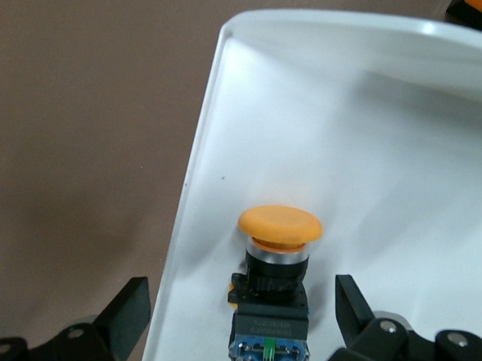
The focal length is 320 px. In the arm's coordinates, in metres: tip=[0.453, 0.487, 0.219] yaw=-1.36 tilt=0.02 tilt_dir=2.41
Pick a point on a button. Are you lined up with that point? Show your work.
Button: at (274, 264)
Where the gripper would land: (242, 281)
Error right in the image ≈ 0.016 m
Error up in the image ≈ 0.019 m
Image right, in the arm's axes = (cos(yaw), sin(yaw)) = (cos(-1.36), sin(-1.36)) = (0.209, -0.978)
Image up, in the arm's axes = (-sin(yaw), cos(yaw)) = (0.978, 0.209)
Move = error right × image right + error up × image up = 0.016 × (0.209, -0.978) + 0.019 × (0.978, 0.209) = (0.022, -0.012) m
Goal = tip + move = (0.453, 0.487) + (0.022, -0.012) = (0.475, 0.475) m
Distance to move = √(0.022² + (-0.012)²) = 0.025 m
Lined up (within 0.02 m)? 0.025 ≥ 0.02, so no
